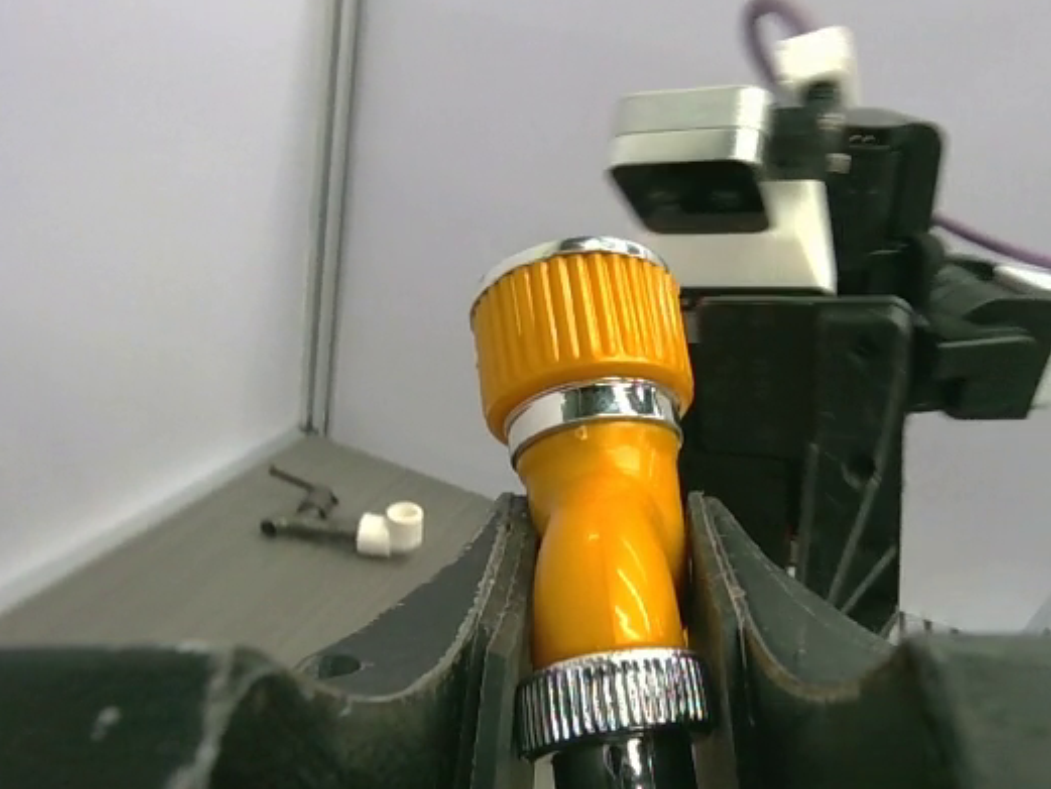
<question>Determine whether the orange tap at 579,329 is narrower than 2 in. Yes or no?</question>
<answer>yes</answer>
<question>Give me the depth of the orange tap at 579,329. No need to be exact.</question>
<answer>13 cm</answer>
